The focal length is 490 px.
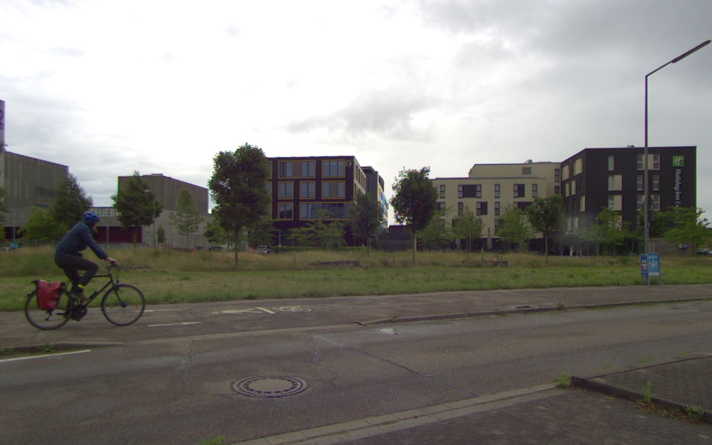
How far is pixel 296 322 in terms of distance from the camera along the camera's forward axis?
9.33 m

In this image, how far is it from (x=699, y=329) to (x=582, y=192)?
7453cm

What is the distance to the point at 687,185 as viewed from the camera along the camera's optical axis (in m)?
75.6

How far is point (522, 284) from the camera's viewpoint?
686 inches

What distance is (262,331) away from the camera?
8.54m

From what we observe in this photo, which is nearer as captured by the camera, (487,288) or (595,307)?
(595,307)

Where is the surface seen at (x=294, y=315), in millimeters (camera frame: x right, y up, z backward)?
(-1285, -1861, -10078)

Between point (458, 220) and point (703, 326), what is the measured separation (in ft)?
211

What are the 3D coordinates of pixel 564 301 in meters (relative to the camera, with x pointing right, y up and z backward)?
(5.40, -1.98, -12.78)

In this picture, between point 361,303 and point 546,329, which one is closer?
point 546,329

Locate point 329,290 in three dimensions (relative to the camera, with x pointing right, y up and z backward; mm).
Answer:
(-772, -1860, -13801)

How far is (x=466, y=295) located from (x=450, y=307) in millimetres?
2728

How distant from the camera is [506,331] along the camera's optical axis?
8.70 meters

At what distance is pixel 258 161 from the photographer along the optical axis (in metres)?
27.5

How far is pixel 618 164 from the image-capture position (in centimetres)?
7713

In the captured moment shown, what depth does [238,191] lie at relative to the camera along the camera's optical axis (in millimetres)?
26594

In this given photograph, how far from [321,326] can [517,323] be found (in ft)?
12.6

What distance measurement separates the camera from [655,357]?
265 inches

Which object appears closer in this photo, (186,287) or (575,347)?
(575,347)

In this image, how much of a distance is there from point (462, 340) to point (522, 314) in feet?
12.1

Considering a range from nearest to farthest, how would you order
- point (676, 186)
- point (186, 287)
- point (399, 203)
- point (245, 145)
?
point (186, 287) < point (245, 145) < point (399, 203) < point (676, 186)

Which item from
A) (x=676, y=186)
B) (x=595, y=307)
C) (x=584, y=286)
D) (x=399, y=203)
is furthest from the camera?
(x=676, y=186)

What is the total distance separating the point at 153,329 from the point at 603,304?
11009 millimetres
